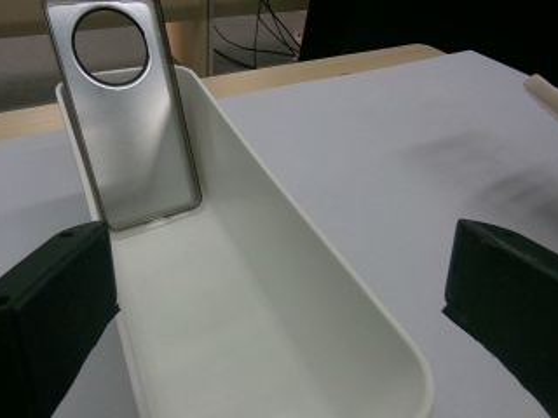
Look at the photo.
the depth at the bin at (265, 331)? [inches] approximately 9.5in
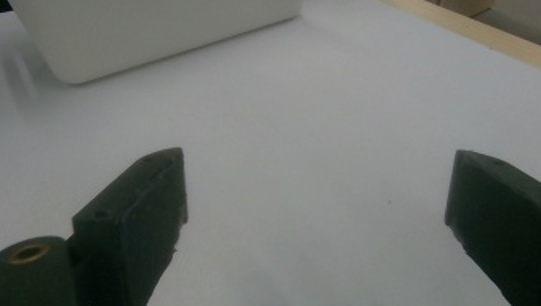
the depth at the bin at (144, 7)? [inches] approximately 11.6in
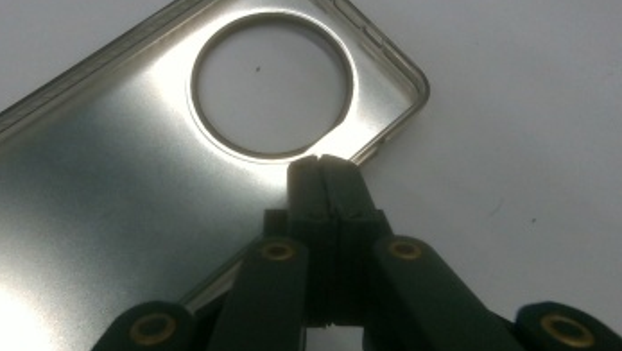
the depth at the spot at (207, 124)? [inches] approximately 5.0in
